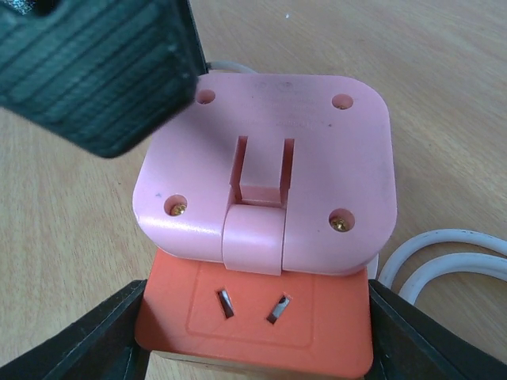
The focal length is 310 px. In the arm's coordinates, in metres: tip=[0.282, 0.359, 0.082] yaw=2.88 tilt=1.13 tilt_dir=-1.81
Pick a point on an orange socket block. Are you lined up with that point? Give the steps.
Orange socket block: at (204, 310)
Where the gripper would land if lowered vertically: (253, 298)
Offset right in the image: about -0.011 m
Offset up in the image: about -0.009 m
Image right, in the arm's axes = (cos(yaw), sin(yaw)) = (cos(2.88), sin(2.88)) = (-0.966, 0.259)
Image up, in the arm's axes = (-sin(yaw), cos(yaw)) = (-0.259, -0.966)
Move = offset right * image right + offset up * image up = -0.011 * (-0.966, 0.259) + (-0.009) * (-0.259, -0.966) = (0.013, 0.006) m
Goal = tip + move = (0.282, 0.359) + (0.013, 0.006) = (0.295, 0.365) m
Distance to move = sqrt(0.013^2 + 0.006^2) = 0.014 m
Lined up (within 0.02 m)? 0.014 < 0.02, so yes
